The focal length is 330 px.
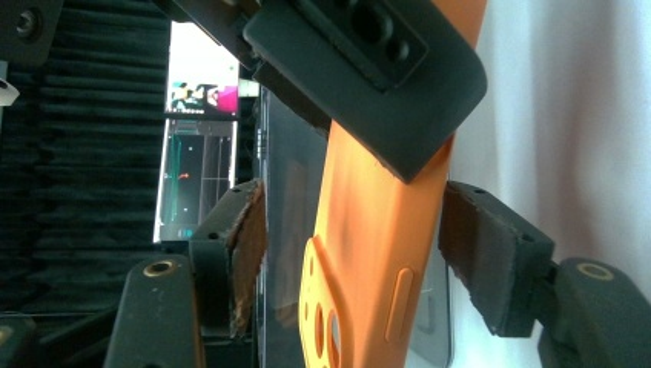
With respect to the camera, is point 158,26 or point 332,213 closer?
point 332,213

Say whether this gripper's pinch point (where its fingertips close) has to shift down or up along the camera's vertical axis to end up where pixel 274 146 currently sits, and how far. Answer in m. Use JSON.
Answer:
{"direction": "up", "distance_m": 0.026}

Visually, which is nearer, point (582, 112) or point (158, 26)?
point (582, 112)

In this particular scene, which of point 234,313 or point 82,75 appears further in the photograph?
point 82,75

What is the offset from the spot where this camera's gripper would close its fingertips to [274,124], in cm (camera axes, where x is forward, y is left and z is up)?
(5.0, 3.5, 3.6)

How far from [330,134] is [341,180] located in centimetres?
3.3

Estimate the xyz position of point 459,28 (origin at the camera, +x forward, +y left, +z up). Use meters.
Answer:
(0.053, -0.022, 0.025)

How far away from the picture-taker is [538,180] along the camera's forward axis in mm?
129

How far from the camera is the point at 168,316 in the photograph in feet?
0.21

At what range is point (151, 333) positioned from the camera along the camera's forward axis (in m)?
0.06

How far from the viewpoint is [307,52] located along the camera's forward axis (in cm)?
4.4

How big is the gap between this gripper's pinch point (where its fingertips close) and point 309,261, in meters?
0.03

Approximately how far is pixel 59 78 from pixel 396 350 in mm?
2290

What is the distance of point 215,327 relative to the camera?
3.35 inches

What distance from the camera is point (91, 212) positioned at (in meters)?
1.71

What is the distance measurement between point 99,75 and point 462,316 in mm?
2163

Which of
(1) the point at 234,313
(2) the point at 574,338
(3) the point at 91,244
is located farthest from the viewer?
(3) the point at 91,244

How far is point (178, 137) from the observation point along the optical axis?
1.45m

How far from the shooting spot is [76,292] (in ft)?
5.45

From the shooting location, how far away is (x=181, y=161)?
1435mm

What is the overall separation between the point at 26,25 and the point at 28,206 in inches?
84.75

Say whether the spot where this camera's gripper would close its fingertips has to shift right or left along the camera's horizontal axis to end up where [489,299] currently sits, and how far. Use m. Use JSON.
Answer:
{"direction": "right", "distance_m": 0.034}

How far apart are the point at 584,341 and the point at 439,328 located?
0.14 m

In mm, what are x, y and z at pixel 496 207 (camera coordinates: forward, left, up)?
(94, -48, -7)

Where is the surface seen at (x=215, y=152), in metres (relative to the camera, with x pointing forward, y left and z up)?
(1.456, 0.480, 0.139)

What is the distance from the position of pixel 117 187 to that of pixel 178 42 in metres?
0.82

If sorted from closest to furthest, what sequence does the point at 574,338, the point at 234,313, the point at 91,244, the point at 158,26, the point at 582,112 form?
the point at 574,338, the point at 234,313, the point at 582,112, the point at 91,244, the point at 158,26
